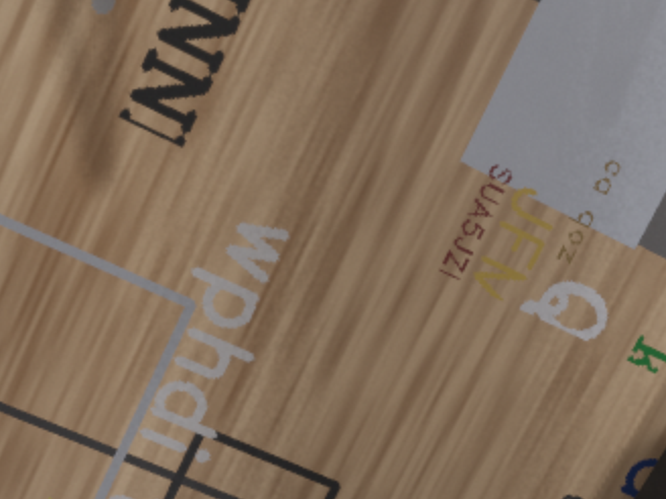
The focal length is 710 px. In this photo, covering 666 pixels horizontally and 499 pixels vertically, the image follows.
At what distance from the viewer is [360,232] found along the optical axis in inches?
5.10

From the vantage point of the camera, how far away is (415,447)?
0.137m

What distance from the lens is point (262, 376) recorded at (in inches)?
5.20

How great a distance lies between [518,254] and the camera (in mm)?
133

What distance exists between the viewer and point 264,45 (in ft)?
0.403

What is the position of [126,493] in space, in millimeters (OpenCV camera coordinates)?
(-39, 46, 133)

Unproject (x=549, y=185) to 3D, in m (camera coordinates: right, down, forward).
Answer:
(0.040, -0.012, 0.131)

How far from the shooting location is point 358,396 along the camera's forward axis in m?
0.134

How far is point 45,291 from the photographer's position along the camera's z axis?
126 mm

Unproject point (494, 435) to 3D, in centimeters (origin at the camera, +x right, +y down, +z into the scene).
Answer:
(3.2, 3.6, 13.8)

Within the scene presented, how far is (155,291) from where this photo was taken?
128mm

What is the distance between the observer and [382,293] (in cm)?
13.2
